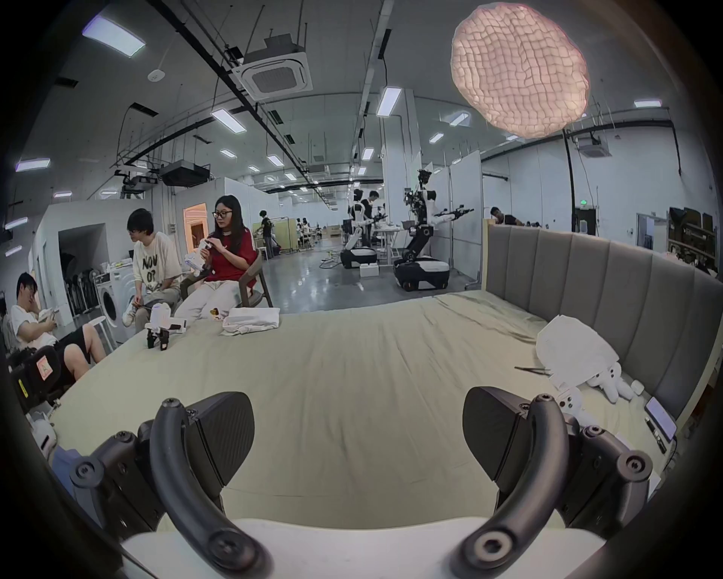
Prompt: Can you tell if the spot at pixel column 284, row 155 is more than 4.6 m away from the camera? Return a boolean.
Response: true

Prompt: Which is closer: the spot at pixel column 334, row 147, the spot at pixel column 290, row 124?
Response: Closer: the spot at pixel column 290, row 124

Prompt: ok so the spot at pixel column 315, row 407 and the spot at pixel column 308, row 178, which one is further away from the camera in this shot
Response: The spot at pixel column 308, row 178, I'd say.

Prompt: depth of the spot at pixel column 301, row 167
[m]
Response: 6.78 m from the camera.

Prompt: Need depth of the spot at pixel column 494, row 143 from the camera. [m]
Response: Looks like 5.39 m.

